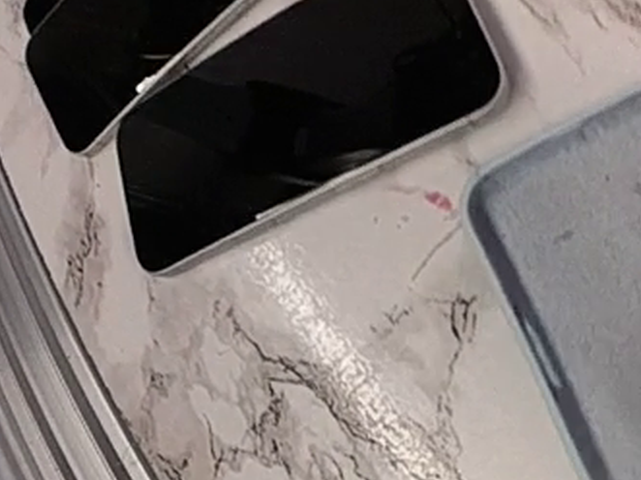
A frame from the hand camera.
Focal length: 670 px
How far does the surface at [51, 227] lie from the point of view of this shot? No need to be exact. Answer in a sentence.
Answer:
Its depth is about 0.28 m.
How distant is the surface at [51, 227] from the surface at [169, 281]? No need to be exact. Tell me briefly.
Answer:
Around 0.08 m, point to point.
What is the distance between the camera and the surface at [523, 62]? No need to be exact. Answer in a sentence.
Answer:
The camera is 0.19 m from the surface at [523, 62].
